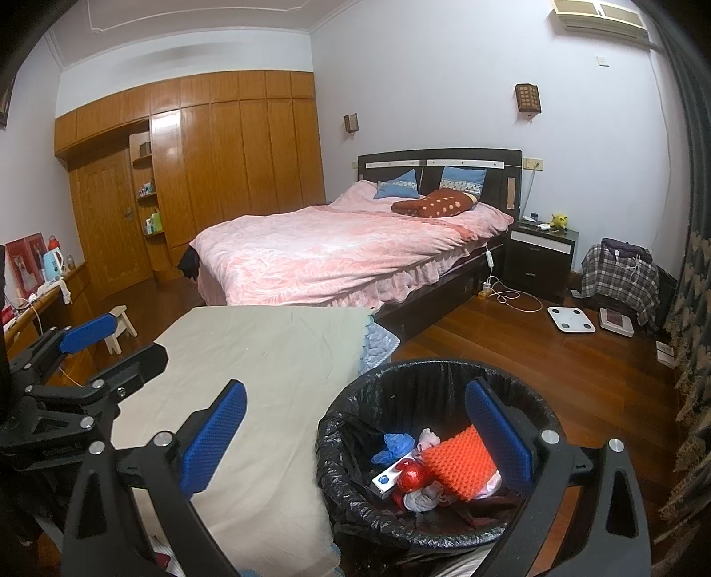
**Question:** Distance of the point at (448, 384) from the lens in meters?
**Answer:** 0.44

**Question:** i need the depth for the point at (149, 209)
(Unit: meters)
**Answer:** 2.49

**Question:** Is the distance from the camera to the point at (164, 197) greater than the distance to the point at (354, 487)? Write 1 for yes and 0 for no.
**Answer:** 1

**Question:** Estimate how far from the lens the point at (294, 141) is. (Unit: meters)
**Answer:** 3.24

